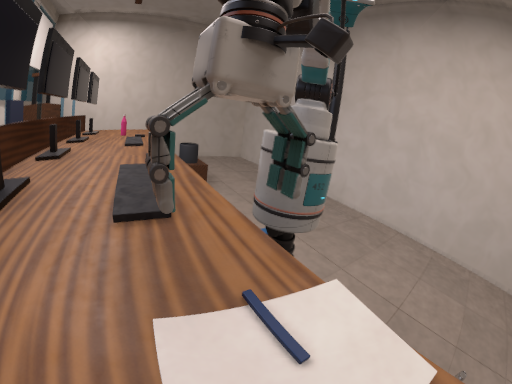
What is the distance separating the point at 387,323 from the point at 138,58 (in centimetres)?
578.0

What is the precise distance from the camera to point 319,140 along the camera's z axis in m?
0.663

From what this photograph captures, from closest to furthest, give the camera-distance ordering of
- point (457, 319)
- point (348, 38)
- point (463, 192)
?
point (348, 38) → point (457, 319) → point (463, 192)

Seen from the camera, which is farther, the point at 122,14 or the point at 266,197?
the point at 122,14

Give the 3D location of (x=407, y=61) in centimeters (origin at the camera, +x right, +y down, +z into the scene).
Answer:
(208.1, -179.3, 199.8)

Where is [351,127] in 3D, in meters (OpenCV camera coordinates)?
(1.490, -1.007, 2.981)

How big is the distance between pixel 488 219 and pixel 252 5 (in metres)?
2.968

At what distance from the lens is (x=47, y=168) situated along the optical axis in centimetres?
67.4

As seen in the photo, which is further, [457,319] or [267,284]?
[457,319]

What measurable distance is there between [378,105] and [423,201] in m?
1.478

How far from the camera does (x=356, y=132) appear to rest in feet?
9.571

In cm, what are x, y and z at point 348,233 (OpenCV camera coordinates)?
(106.2, 47.6, 224.8)

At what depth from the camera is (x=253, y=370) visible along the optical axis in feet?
0.590

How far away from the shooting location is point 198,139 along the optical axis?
511.0 cm

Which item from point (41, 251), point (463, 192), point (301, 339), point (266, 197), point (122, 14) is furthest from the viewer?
point (122, 14)

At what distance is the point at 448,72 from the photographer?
155.4cm

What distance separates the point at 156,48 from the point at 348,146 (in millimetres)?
4552

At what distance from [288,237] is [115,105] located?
15.719 feet

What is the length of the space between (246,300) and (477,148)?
2882mm

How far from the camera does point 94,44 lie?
2.855 meters

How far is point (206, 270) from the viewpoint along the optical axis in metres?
0.345

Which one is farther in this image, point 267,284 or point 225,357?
point 267,284

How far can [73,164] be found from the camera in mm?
789
